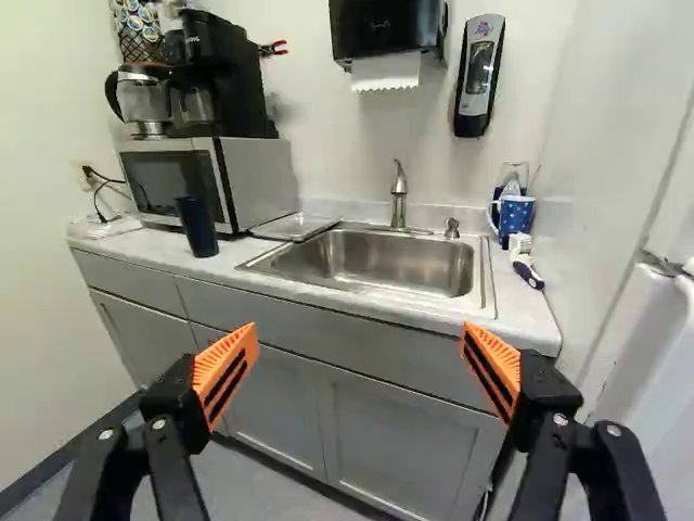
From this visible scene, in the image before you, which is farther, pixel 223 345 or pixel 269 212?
pixel 269 212

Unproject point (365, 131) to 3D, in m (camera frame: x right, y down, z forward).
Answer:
(0.029, -0.505, 0.934)

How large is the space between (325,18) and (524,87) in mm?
667

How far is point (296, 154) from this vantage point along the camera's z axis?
106.7 centimetres

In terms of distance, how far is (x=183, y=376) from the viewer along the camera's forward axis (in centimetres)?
12.0

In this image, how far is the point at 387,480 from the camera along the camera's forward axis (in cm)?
69.9

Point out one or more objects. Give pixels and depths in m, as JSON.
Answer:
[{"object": "flat tray", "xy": [293, 227], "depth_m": 0.946}, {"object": "blue mug", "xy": [512, 217], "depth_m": 0.731}, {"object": "faucet", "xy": [400, 195], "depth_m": 0.897}, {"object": "tabletop", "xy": [434, 307], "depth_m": 0.487}, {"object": "sink", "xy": [382, 265], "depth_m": 0.925}, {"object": "dark tumbler", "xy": [196, 227], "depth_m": 0.684}]

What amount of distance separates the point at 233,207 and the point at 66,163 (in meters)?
0.642

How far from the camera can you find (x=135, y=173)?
2.951 feet

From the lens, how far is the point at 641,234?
251 millimetres

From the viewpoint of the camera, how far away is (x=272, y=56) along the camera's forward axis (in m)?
0.947

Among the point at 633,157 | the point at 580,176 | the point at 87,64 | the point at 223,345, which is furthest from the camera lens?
the point at 87,64

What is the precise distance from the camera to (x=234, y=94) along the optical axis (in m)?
0.818

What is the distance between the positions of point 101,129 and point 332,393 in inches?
49.10

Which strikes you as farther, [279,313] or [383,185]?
[383,185]

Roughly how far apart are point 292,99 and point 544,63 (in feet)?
2.695

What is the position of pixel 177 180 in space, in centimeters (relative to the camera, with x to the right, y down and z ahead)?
(-58.9, -29.5, 83.7)

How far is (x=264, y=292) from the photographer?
23.95 inches
